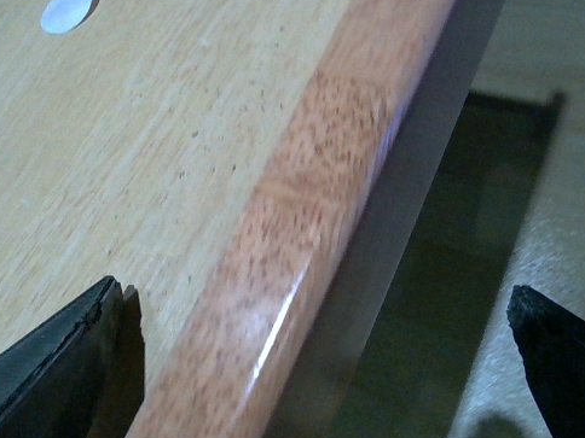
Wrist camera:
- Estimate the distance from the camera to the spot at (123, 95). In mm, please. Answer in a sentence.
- The distance between the camera and the spot at (123, 95) comes out to 130 mm.
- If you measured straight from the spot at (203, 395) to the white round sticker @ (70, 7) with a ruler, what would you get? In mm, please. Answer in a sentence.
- The estimated distance from the white round sticker @ (70, 7) to the spot at (203, 395) is 144 mm.
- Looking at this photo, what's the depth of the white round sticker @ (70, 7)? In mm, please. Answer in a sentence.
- The depth of the white round sticker @ (70, 7) is 157 mm.
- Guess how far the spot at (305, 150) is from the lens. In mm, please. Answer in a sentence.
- The range from the camera to the spot at (305, 150) is 84 mm.
